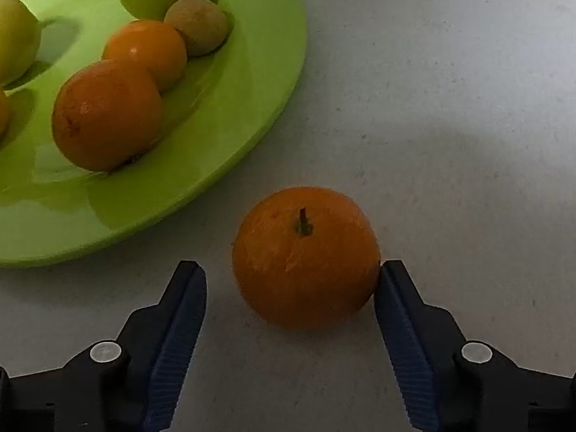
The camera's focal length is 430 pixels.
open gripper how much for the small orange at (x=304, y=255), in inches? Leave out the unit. 1.4
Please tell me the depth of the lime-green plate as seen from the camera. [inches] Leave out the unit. 5.5
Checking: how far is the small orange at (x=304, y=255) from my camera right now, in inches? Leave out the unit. 3.9
